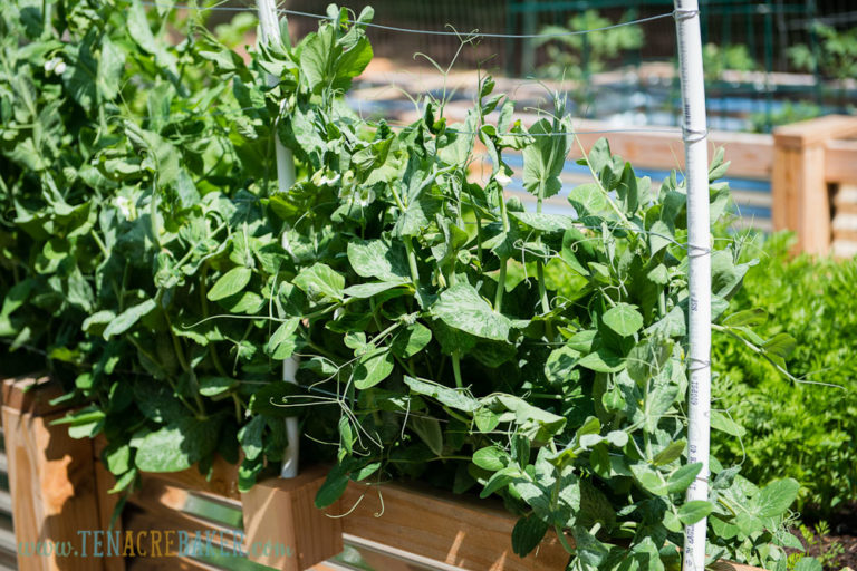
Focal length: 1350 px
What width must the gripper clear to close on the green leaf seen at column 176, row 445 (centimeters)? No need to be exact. Approx. 6 cm
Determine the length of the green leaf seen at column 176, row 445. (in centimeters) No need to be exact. Approx. 11 cm
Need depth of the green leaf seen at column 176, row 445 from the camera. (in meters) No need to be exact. Approx. 1.65 m
